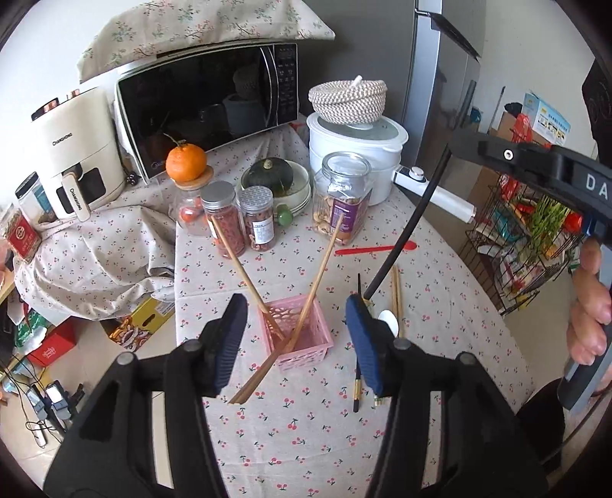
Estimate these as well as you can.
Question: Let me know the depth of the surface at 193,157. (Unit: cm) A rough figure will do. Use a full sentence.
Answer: Looking through the camera, the surface at 193,157 is about 38 cm away.

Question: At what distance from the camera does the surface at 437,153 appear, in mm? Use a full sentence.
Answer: Along the camera's viewing axis, the surface at 437,153 is 722 mm out.

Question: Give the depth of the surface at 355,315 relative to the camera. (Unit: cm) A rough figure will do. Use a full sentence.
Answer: The distance from the camera to the surface at 355,315 is 11 cm.

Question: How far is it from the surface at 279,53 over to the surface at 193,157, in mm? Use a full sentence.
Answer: The Euclidean distance from the surface at 279,53 to the surface at 193,157 measures 350 mm.

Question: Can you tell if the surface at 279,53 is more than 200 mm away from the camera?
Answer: Yes

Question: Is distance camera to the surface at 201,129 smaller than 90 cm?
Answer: Yes

